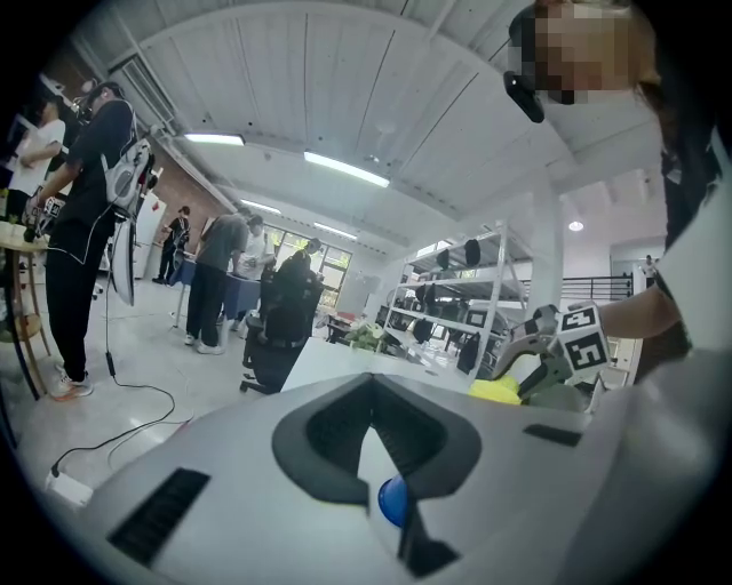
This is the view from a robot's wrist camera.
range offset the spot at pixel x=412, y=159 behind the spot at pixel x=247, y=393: 0.8 metres
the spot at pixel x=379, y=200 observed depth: 3.1 metres
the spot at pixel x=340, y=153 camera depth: 2.1 metres
